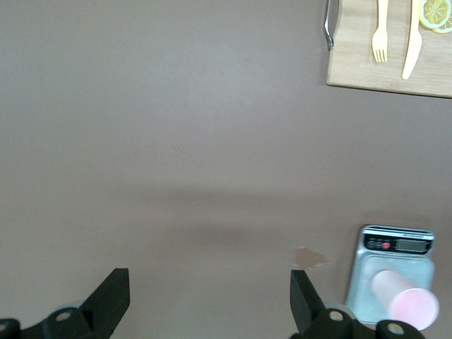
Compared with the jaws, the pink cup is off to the right.
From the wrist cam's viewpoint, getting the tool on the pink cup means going down.
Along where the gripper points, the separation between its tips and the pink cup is 266 mm.
